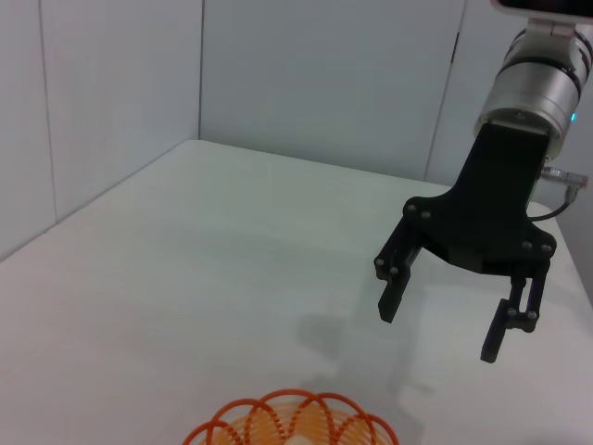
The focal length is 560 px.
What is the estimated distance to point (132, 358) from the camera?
1.493 ft

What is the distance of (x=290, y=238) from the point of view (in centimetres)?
67.2

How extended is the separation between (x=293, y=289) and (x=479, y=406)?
8.08 inches

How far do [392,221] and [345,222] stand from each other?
7.0 centimetres

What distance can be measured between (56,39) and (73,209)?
19.1 cm

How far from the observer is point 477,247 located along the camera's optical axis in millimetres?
365

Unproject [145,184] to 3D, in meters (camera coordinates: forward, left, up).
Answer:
(0.758, 0.193, 0.055)

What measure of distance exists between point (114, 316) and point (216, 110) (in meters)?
0.51

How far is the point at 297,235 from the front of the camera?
2.229 feet

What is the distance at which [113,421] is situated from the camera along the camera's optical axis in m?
0.40

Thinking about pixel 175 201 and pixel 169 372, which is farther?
pixel 175 201

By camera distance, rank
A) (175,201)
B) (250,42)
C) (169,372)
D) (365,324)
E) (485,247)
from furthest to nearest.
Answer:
1. (250,42)
2. (175,201)
3. (365,324)
4. (169,372)
5. (485,247)

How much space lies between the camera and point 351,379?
1.529 feet

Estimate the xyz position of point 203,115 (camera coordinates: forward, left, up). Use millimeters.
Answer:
(934, 143, 181)

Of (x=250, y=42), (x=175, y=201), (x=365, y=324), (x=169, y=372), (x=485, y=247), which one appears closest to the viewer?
(x=485, y=247)

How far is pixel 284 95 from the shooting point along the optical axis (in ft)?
2.92

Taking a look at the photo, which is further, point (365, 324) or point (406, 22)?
point (406, 22)

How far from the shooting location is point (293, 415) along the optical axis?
0.37 metres

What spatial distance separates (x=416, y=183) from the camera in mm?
893

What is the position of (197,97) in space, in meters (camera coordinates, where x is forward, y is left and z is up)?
(0.914, 0.149, 0.206)

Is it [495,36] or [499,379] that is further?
[495,36]

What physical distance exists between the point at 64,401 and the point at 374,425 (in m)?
0.22

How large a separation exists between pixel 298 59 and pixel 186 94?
0.589 feet
